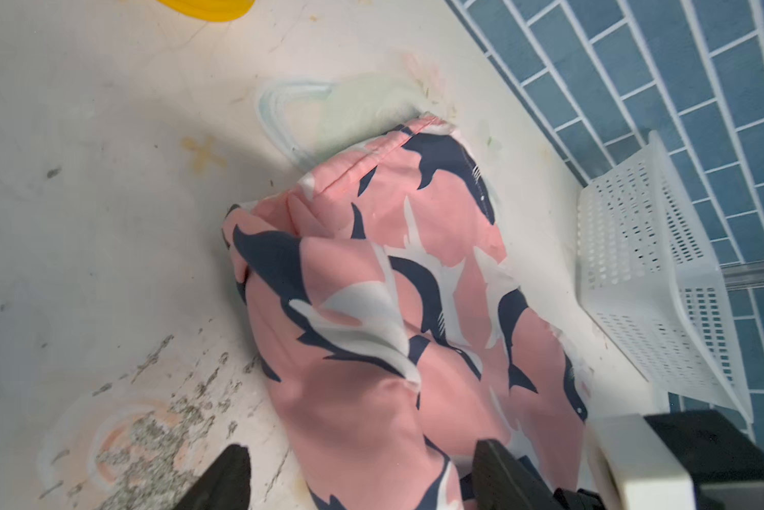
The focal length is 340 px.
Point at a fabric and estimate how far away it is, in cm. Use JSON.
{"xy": [471, 381], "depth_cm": 22.9}
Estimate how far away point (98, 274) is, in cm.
14.7
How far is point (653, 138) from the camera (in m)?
0.453
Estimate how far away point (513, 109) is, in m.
0.453
